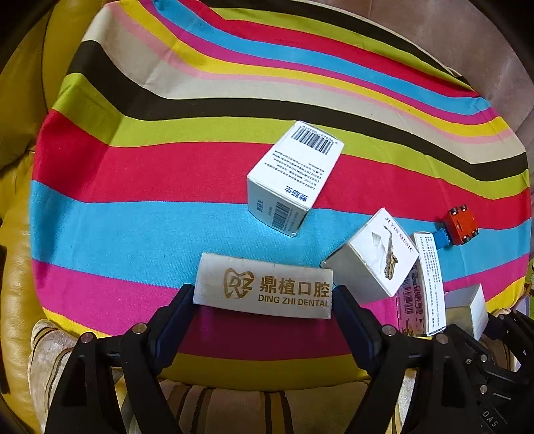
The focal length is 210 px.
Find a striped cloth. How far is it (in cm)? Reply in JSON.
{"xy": [134, 226], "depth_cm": 13.4}
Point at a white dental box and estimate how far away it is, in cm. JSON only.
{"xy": [264, 287], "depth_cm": 10.7}
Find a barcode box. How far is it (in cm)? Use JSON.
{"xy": [294, 176], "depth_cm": 11.2}
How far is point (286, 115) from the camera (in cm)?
19.8
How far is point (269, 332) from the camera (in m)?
0.11
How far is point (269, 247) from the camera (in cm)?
13.6
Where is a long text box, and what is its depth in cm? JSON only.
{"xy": [429, 284], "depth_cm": 9.9}
